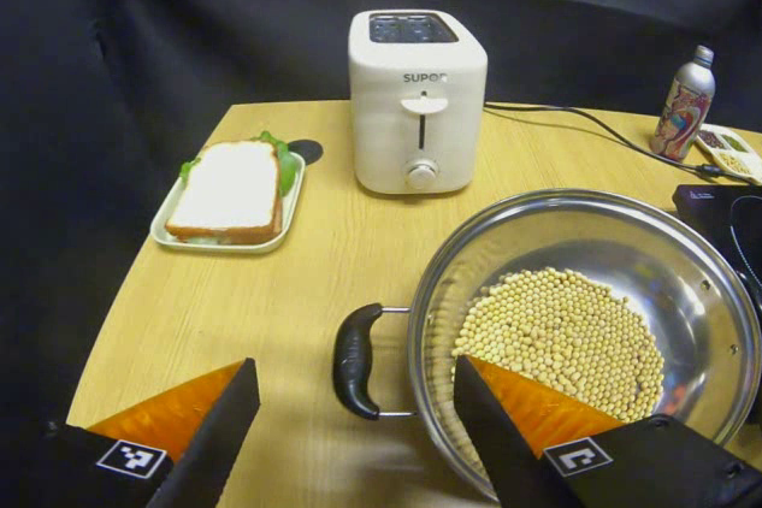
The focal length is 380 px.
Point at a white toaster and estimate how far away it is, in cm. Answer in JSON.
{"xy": [417, 57], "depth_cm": 28.6}
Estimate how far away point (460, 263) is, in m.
0.246
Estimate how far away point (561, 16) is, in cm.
50.6
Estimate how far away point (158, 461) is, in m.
0.064
